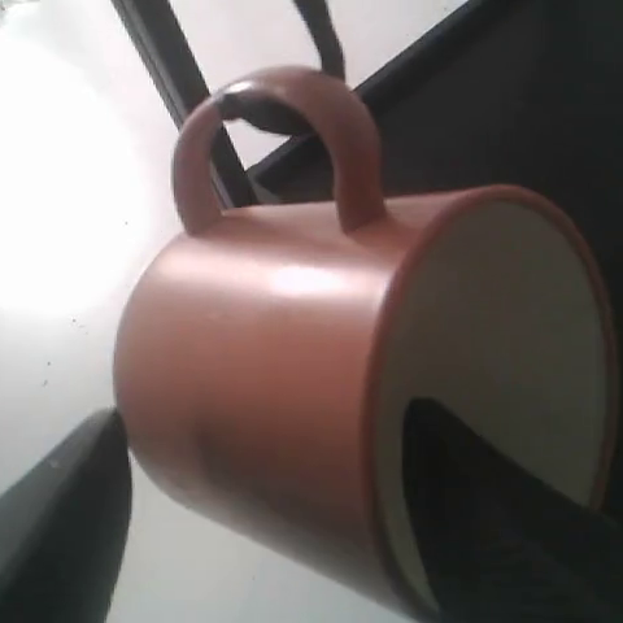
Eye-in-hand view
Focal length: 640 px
**Question:** Please tell me the depth of the pink mug @ <252, 377> as seen from the camera. Answer in cm. Roughly is fine. Spell it out.
**Answer:** eleven centimetres

**Question:** In tool terms, how much left/right and up/down until the tool tip points at the pink mug @ <252, 377>, in cm? Roughly is fine. Spell it out.
**Answer:** left zero centimetres / up two centimetres

